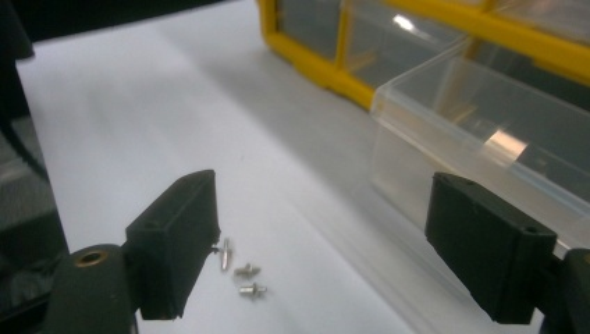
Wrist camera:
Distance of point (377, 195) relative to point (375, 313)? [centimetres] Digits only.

9

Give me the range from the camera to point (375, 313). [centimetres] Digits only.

18

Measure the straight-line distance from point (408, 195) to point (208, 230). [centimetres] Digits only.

14

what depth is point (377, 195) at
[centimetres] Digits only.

24

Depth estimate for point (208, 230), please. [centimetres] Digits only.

9

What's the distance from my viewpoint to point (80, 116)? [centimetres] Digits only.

31

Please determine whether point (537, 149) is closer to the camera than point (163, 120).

yes

